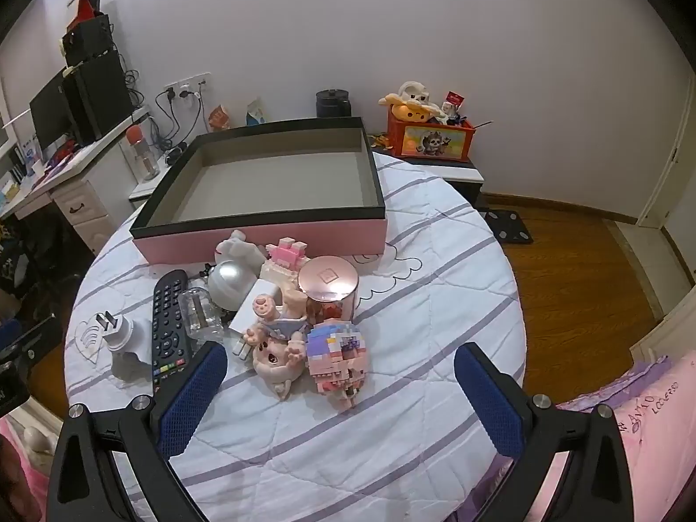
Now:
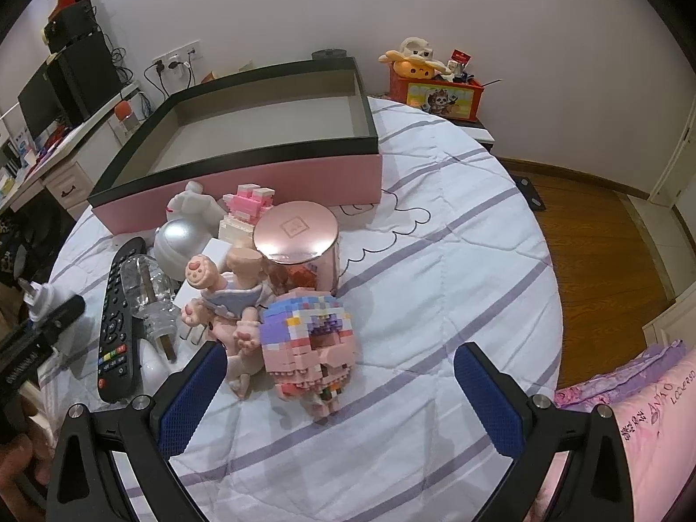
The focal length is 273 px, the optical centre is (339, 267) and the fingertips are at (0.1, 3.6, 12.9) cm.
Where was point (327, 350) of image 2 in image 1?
[352, 360]
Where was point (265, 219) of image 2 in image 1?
[305, 269]
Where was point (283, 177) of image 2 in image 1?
[310, 233]
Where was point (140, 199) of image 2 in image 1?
[183, 239]
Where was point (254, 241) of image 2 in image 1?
[299, 285]
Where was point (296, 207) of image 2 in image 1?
[328, 261]
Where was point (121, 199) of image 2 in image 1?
[164, 236]
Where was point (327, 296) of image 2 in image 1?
[350, 324]
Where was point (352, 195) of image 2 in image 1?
[363, 249]
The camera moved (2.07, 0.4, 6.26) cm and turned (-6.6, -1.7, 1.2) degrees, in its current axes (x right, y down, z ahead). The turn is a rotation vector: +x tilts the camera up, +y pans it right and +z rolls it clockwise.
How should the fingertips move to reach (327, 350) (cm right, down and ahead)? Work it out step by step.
In image 1: (352, 360)
Lens distortion: small
With the camera's turn undone = (352, 360) rotated by (6.6, 1.7, -1.2) degrees = (361, 326)
Shift in x = 361 - 327 = 34 px
Pixels from centre = 361 - 339 = 22 px
Depth = (focal length × move right - pixels from centre × move ahead) / shift = (273 × 2.07 - 22 × 6.26) / 34 = (565.11 - 137.72) / 34 = 427.39 / 34 = 12.6 cm
Right of the camera = (x - centre x) × depth / focal length = (327 - 339) × 12.6 / 273 = -0.6 cm
Down from the camera = (y - centre y) × depth / focal length = (350 - 267) × 12.6 / 273 = 3.8 cm
Offset = (right, down, depth) - fingertips = (-0.6, 3.8, 12.6) - (0.1, 3.6, 12.9) = (-0.7, 0.2, -0.3) cm
Between the fingers? yes
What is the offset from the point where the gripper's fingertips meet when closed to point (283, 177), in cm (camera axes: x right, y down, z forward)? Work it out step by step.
In image 1: (310, 233)
Lens distortion: too large to triangulate
Depth by eye ≈ 18.2 cm
Right of the camera ≈ -3.9 cm
Down from the camera ≈ -6.4 cm
Offset = (right, down, depth) - fingertips = (-3.9, -6.4, 18.2) - (0.1, 3.6, 12.9) = (-4.0, -10.0, 5.3) cm
Between the fingers? no
